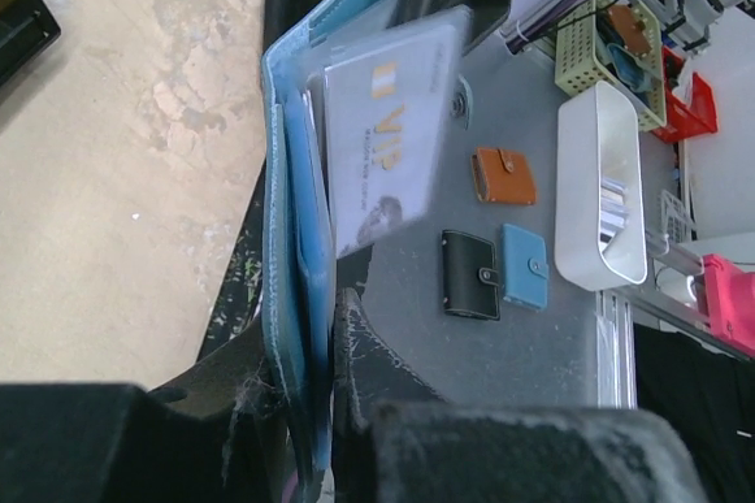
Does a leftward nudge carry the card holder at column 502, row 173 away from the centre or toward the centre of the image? toward the centre
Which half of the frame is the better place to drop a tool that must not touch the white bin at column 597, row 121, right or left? left
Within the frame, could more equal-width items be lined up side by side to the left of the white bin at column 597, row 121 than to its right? yes
